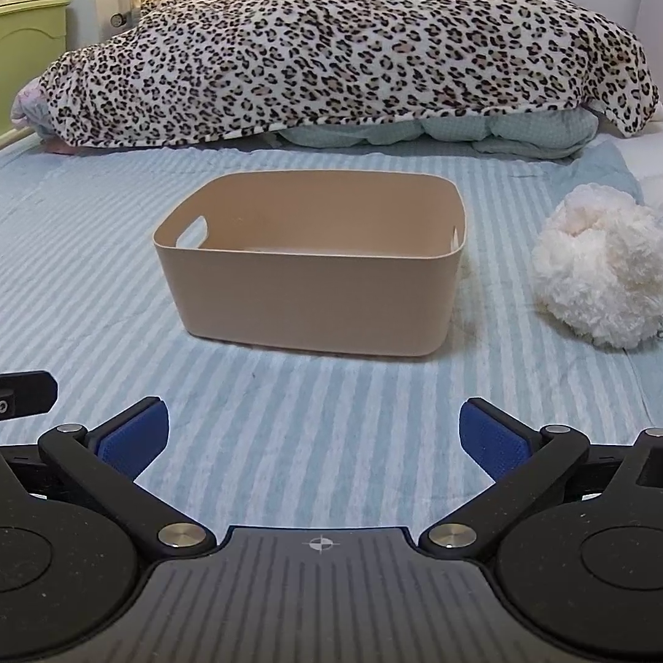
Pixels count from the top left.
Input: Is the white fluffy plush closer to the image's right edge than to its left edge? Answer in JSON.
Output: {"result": "yes"}
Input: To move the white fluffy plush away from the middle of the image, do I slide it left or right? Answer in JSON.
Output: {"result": "right"}
